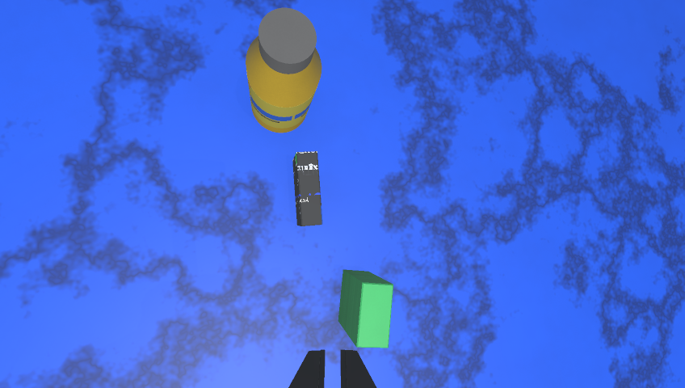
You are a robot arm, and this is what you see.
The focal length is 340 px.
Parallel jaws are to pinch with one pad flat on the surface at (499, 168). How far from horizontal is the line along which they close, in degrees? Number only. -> 90
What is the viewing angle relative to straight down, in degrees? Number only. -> 13
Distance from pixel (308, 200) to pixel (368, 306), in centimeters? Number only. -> 8.5
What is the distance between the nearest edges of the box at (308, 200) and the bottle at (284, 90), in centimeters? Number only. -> 2.4
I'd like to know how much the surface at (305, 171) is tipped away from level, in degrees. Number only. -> 0
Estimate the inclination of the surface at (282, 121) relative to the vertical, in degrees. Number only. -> 0
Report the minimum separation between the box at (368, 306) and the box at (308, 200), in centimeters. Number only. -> 4.5
